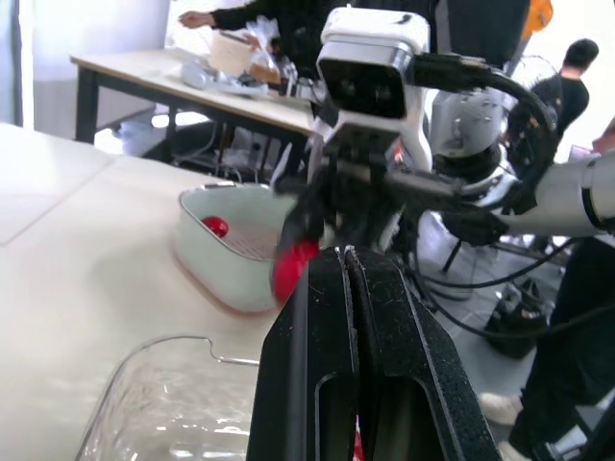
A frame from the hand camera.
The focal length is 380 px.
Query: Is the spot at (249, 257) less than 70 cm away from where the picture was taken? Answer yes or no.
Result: yes
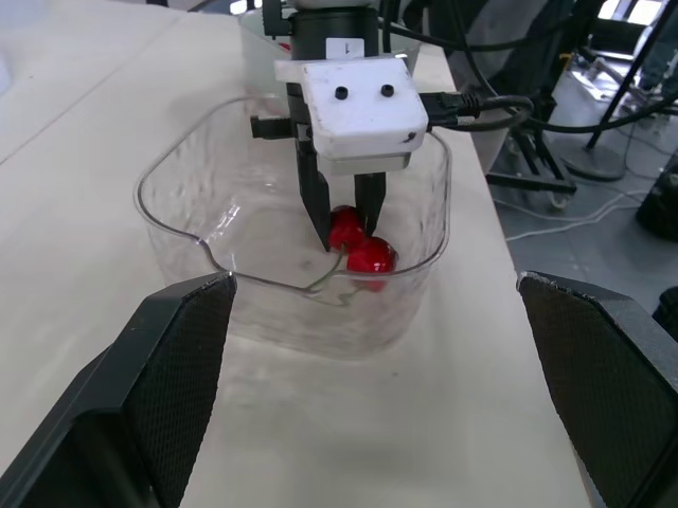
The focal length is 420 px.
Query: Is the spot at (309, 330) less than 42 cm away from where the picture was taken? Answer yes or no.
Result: yes
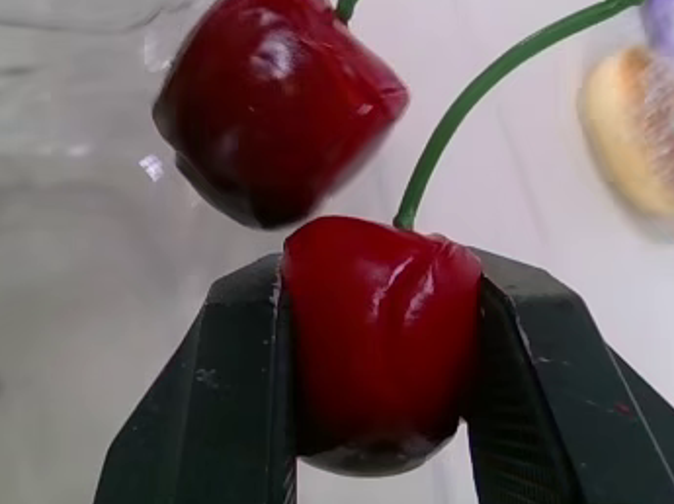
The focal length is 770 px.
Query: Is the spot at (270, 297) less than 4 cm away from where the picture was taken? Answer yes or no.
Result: no
